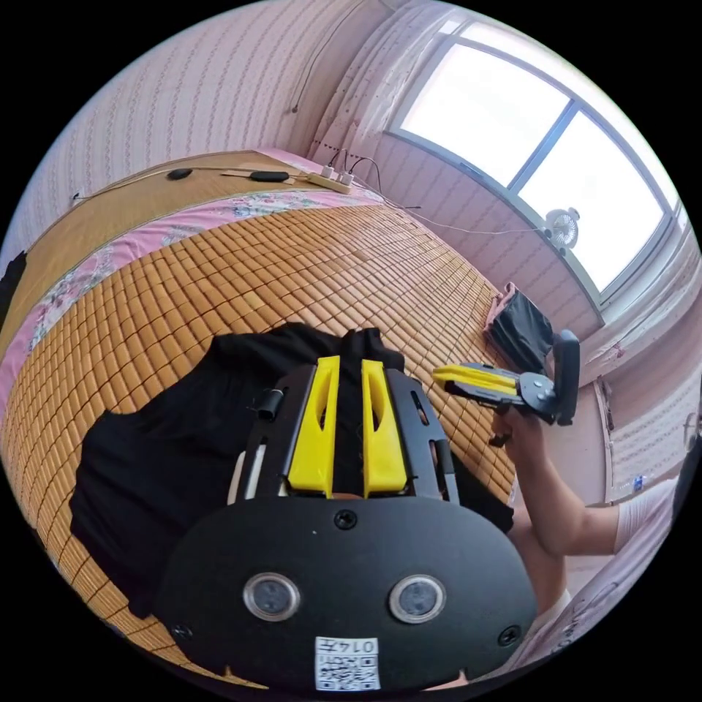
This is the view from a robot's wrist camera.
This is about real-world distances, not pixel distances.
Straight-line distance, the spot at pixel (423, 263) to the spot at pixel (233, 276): five hundred sixty-six millimetres.
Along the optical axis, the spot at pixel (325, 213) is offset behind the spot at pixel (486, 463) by two hundred forty-six millimetres.
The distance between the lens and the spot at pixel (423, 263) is six hundred twenty-four millimetres.
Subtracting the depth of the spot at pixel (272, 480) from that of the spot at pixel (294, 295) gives three hundred one millimetres.
